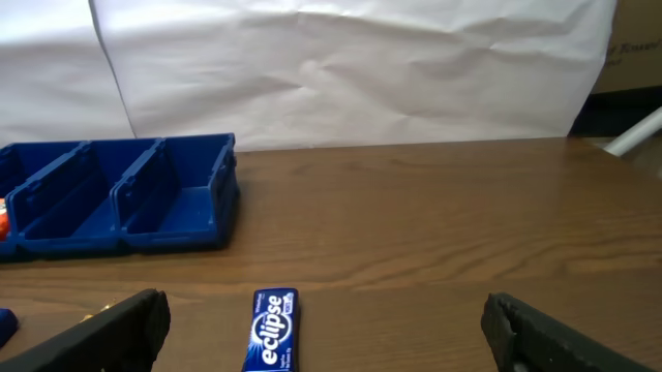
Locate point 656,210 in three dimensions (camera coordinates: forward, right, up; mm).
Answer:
(439, 426, -27)

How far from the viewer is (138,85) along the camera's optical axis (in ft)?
1.775

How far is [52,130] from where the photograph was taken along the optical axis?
571mm

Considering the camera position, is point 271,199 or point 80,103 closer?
point 271,199

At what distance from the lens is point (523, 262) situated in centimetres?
35.5

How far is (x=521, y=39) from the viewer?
55.7 cm

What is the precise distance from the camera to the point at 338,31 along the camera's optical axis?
0.528 m

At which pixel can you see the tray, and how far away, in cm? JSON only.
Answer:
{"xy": [125, 202], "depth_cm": 35.1}

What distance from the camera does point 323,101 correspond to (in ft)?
1.916

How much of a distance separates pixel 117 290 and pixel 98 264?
0.184 feet

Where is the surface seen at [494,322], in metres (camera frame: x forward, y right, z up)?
(0.094, 0.047, -0.038)

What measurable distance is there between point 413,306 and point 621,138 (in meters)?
0.796

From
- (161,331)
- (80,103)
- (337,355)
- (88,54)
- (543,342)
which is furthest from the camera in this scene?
(80,103)

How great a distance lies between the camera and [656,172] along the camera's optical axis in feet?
2.735

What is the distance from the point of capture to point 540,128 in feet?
2.126

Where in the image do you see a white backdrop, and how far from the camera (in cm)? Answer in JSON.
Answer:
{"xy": [341, 71], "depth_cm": 56.0}

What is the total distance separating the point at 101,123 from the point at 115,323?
616 millimetres

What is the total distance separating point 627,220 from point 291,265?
16.47 inches

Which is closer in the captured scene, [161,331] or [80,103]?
[161,331]
